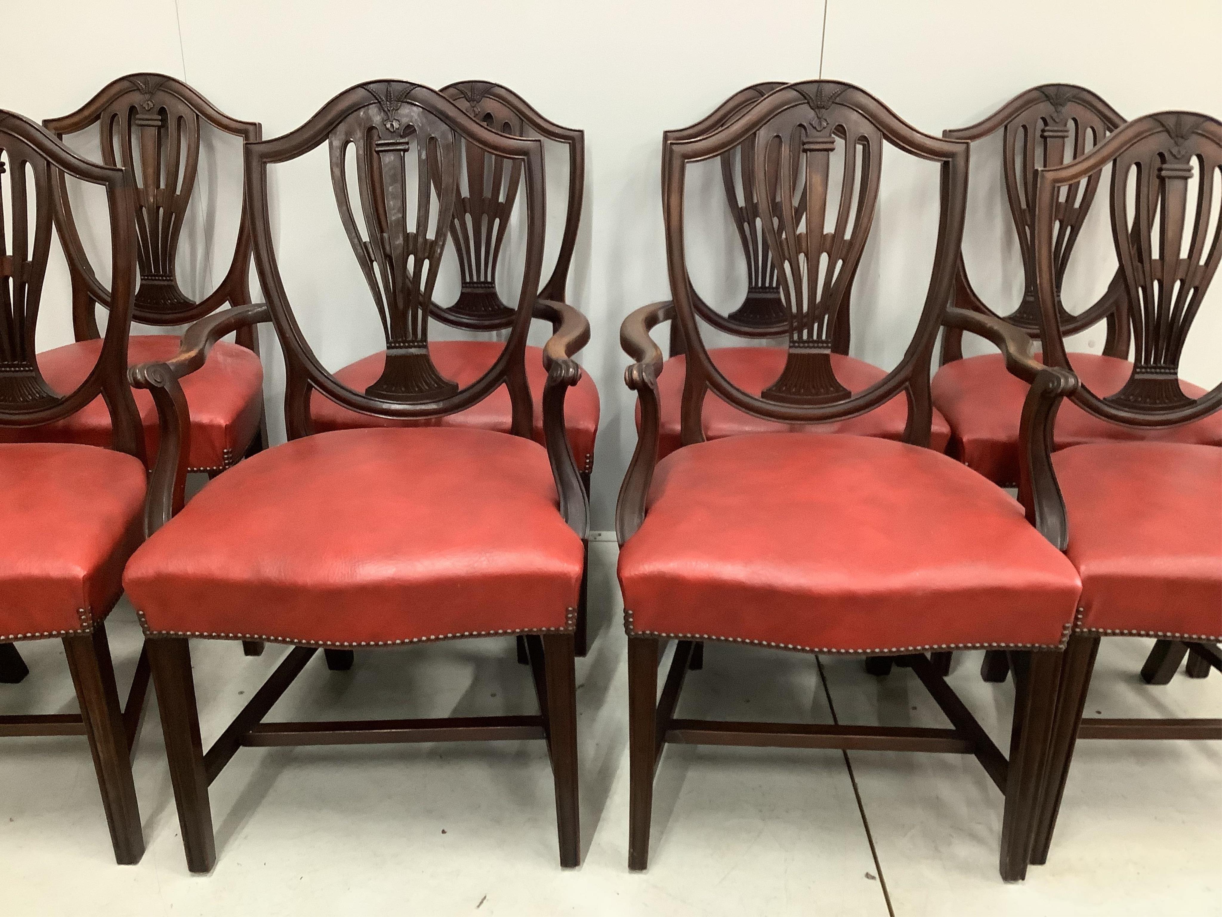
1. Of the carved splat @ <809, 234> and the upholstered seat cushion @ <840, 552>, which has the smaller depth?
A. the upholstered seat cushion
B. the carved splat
A
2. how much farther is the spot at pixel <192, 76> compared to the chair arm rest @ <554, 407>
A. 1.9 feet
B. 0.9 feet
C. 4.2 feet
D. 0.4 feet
A
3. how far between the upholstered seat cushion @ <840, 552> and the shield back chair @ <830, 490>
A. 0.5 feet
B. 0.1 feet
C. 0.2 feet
A
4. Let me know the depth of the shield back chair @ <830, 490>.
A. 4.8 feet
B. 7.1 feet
A
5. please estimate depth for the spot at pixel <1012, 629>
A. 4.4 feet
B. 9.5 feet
A
